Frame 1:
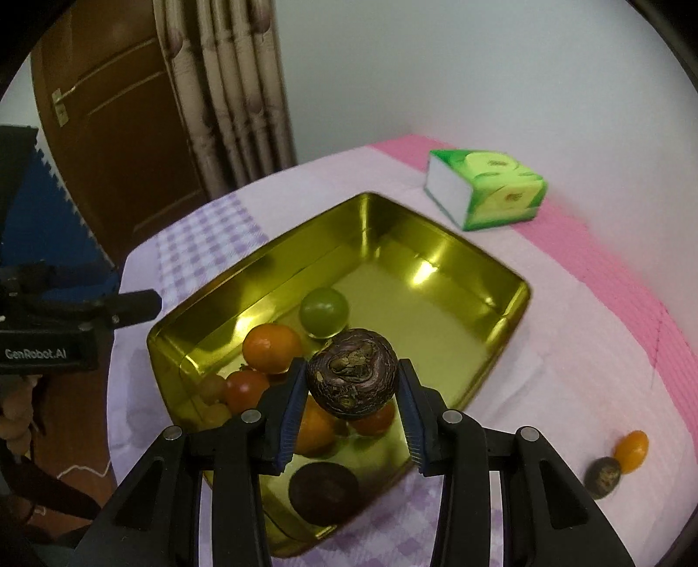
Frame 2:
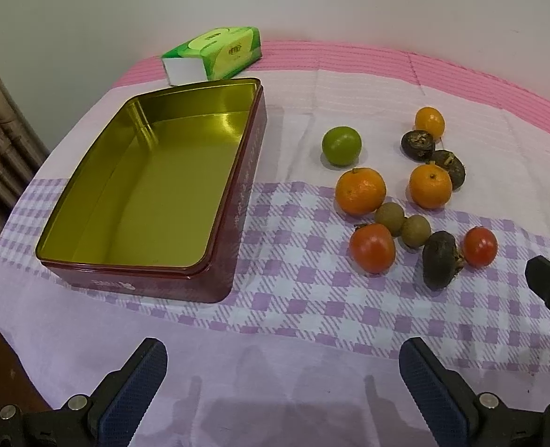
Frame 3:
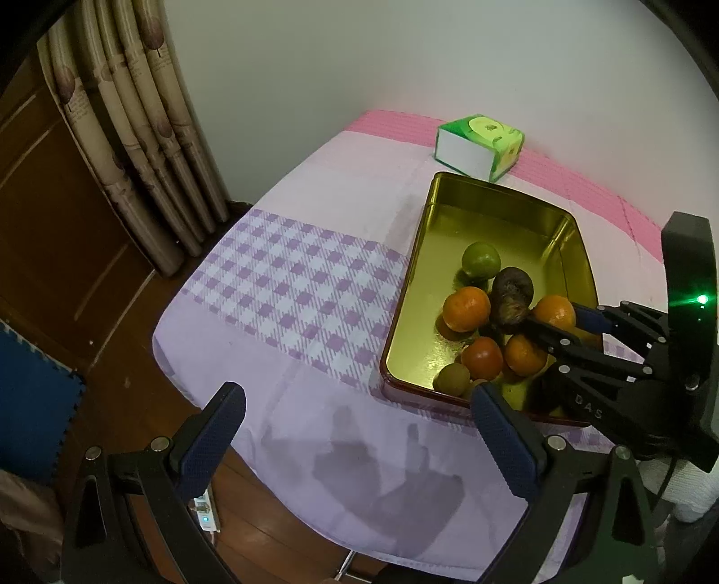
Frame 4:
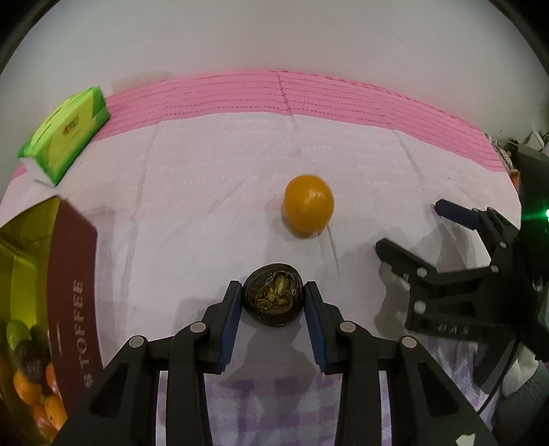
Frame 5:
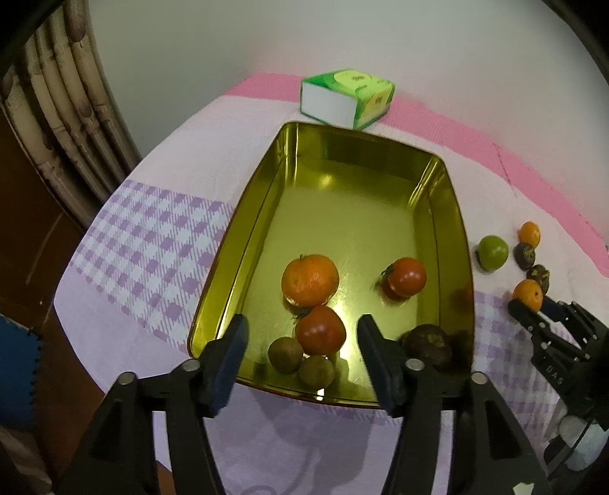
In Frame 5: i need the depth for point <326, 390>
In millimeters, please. Approx. 148 mm
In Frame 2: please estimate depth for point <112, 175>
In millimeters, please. Approx. 288 mm
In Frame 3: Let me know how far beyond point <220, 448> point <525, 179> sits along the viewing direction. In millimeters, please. Approx. 274 mm
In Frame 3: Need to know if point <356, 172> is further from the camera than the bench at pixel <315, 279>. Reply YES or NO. YES
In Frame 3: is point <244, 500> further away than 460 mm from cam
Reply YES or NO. YES
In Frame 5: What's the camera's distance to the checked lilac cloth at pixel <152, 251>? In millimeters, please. Approx. 195 mm
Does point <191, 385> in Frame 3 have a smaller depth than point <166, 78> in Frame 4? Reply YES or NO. YES
